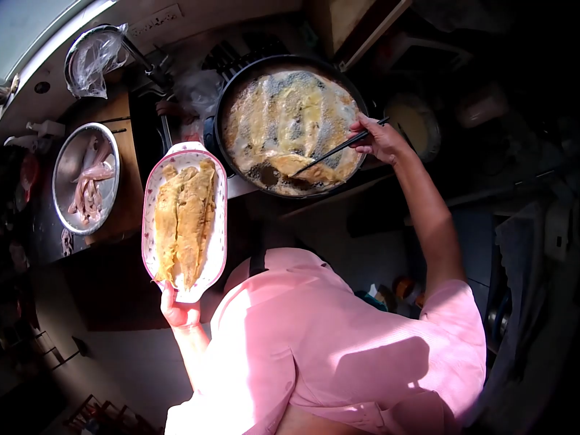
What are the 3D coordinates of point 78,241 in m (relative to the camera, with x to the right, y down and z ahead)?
(-0.790, 0.095, 0.557)

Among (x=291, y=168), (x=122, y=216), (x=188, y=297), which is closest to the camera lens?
(x=188, y=297)

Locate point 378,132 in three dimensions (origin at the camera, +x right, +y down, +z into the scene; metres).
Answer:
(0.177, -0.161, 0.388)

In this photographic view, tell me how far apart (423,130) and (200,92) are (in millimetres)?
736

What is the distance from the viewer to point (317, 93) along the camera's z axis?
52.4 cm

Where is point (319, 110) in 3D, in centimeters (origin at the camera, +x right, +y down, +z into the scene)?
(8.2, -27.4, 52.5)

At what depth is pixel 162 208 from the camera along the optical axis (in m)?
0.374

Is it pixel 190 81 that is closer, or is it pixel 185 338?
pixel 185 338

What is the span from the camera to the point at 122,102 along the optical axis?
0.535 meters

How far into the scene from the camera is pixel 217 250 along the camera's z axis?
0.387m

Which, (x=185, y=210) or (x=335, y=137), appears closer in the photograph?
(x=185, y=210)

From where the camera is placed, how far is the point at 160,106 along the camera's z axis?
58.6cm

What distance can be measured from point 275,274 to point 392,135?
34.0 centimetres

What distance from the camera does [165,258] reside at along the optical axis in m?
0.365

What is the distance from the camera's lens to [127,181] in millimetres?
585

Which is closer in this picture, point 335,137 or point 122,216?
point 335,137

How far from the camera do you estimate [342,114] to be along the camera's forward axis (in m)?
0.532

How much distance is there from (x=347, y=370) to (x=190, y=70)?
830mm

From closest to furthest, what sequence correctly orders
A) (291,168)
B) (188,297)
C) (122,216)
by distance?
1. (188,297)
2. (291,168)
3. (122,216)

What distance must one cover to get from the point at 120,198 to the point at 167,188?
0.377 metres

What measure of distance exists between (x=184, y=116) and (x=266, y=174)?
0.410 metres

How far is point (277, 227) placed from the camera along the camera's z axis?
45.12 inches

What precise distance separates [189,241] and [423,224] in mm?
438
